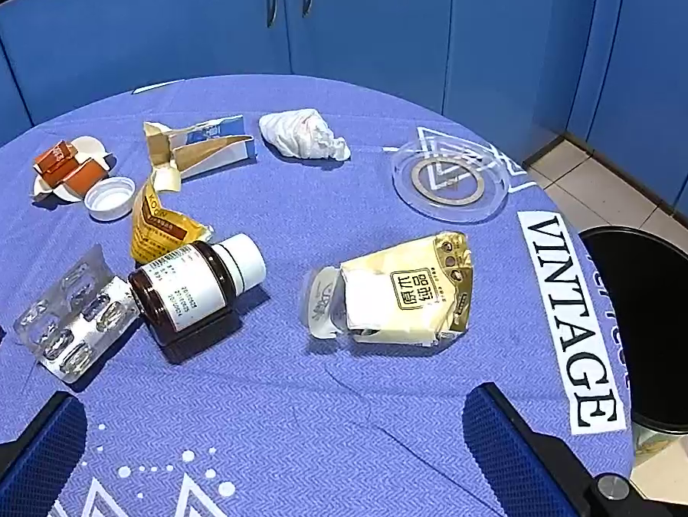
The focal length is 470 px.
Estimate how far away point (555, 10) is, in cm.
89.7
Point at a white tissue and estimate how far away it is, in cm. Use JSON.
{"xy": [297, 132], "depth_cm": 34.4}
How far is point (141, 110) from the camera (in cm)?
44.9
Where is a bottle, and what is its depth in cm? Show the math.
Location: (195, 284)
Edge pixels: (142, 313), (258, 249)
Size in pixels = √((258 − 142)² + (313 − 249)²) = 132 px
Physical size ≈ 7.0 cm
Depth = focal length × physical size ÷ size in pixels = 470 × 7.0 ÷ 132 = 24.9 cm
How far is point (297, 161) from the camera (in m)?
0.361
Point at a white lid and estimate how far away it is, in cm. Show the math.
Location: (242, 257)
Edge pixels: (230, 237), (255, 284)
Size in pixels = √((255 − 230)² + (284 − 237)²) = 53 px
Physical size ≈ 2.9 cm
Depth = focal length × physical size ÷ size in pixels = 470 × 2.9 ÷ 53 = 25.7 cm
